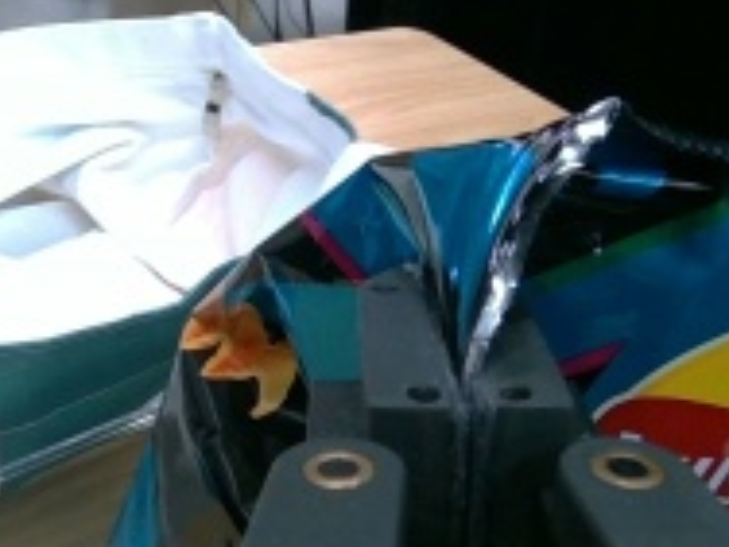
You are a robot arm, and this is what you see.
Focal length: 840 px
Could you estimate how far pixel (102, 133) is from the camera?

39.9cm

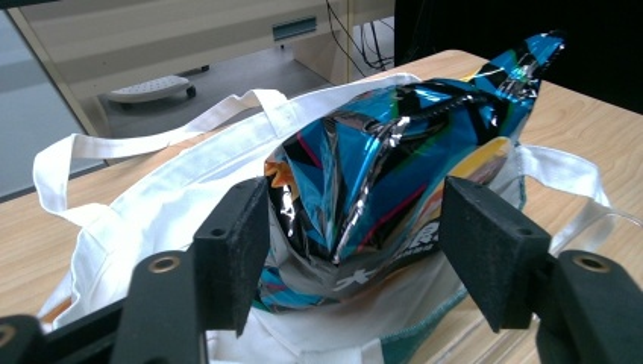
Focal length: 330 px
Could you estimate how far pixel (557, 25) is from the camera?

111.8cm

